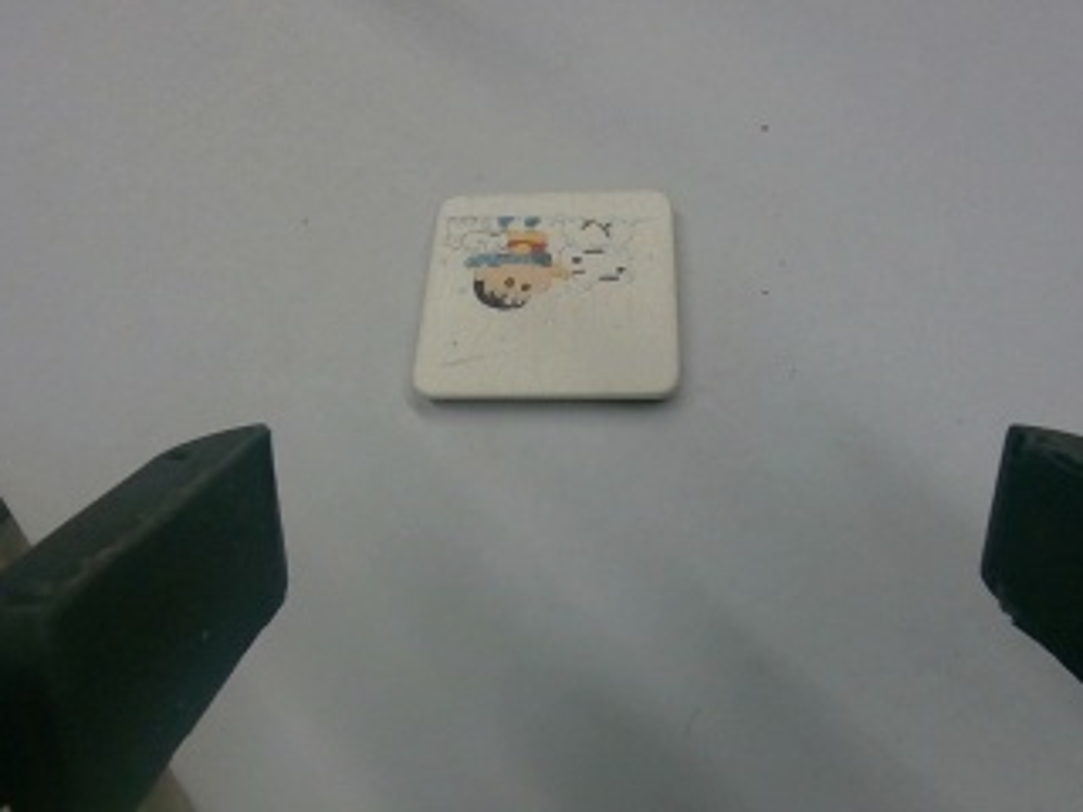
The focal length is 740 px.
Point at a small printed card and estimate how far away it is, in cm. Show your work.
Position in the image: (549, 296)
Edge pixels: (428, 296), (675, 296)
Size in pixels = 675 - 428 = 247 px
Actual size ~ 5.7 cm
Distance from the camera = focal length * actual size / size in pixels = 740 * 5.7 / 247 = 17.1 cm
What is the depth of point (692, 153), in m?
0.20
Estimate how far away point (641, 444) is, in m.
0.16
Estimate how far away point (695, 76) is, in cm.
21.1
